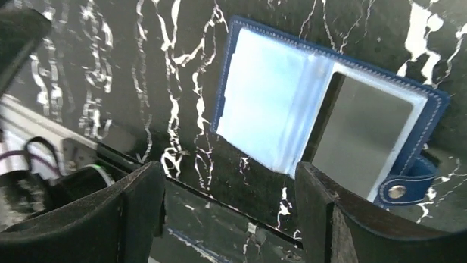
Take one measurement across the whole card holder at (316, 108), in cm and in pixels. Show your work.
Physical size ≈ 15.7 cm
Opposite edges: (220, 80), (419, 153)
Size in the image = sqrt((419 - 220)^2 + (153 - 80)^2) = 212 px
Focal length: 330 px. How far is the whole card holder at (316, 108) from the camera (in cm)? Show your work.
Depth = focal length * physical size / size in the image = 330 * 15.7 / 212 = 24.4 cm
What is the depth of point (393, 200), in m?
0.192
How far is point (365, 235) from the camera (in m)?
0.066
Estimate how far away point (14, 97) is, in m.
0.521
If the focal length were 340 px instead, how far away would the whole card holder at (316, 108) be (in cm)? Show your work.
Depth = focal length * physical size / size in the image = 340 * 15.7 / 212 = 25.2 cm
